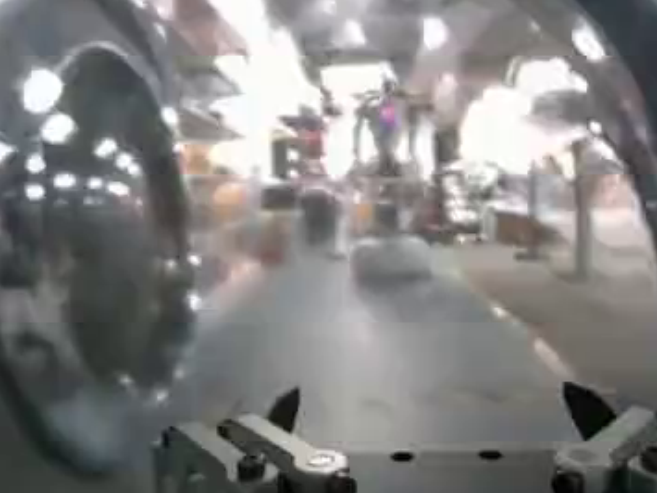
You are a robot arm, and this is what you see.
(1) Please report the distance between the lens and the spot at pixel 56,408.
1) 70.5 centimetres
2) 35.3 centimetres
Solution: 1)
(2) Answer this for the image: the spot at pixel 39,112 closer to the camera than the spot at pixel 102,6?
1) No
2) Yes
Solution: 2)
(3) Check whether the distance from the camera to the spot at pixel 0,186 exceeds 100 centimetres.
1) Yes
2) No
Solution: 2)
